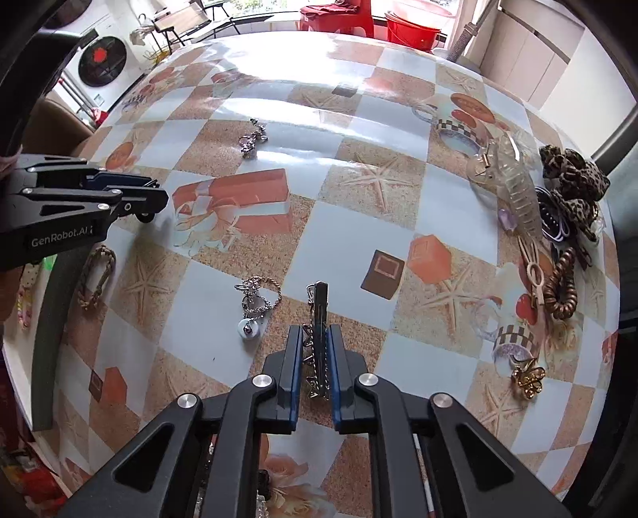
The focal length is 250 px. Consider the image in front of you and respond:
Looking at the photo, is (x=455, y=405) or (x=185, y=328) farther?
(x=185, y=328)

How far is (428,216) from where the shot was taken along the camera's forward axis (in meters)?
0.147

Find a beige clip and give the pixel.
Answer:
(532, 275)

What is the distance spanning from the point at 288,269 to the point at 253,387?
82 mm

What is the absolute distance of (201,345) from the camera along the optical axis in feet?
0.447

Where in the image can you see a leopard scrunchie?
(574, 175)

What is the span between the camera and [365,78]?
0.605 feet

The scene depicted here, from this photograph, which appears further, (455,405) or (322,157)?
(322,157)

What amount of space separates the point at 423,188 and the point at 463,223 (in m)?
0.037

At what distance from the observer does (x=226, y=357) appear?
0.133 metres

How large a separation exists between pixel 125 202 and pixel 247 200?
84mm

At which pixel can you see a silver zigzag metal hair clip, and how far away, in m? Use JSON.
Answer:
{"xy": [319, 314], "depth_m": 0.127}

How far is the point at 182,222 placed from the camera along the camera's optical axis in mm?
160

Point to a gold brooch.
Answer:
[528, 381]

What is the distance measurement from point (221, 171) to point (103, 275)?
0.133 m

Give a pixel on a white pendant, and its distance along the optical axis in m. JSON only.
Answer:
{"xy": [248, 329], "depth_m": 0.130}

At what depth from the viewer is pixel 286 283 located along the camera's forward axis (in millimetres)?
143

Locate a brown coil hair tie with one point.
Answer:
[560,287]

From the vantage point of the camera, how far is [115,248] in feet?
0.527

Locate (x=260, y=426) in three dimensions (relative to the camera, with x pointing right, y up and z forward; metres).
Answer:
(-0.016, -0.049, 0.065)

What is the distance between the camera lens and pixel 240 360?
5.22 inches

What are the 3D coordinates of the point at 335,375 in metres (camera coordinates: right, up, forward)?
(0.008, -0.037, 0.083)
